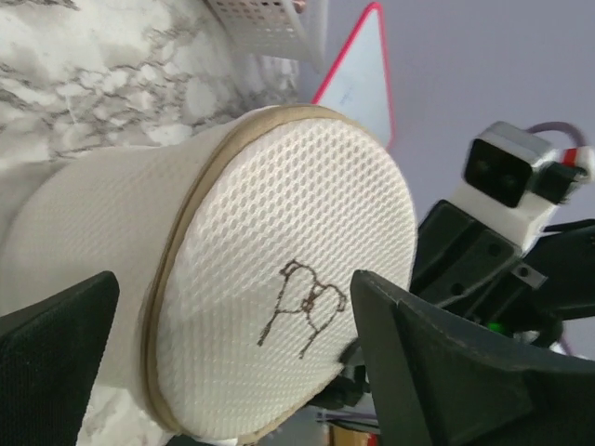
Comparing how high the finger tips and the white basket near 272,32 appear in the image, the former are lower.
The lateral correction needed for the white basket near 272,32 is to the right.
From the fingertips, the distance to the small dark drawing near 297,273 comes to 3cm.
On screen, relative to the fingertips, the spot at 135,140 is higher.
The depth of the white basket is 45cm.
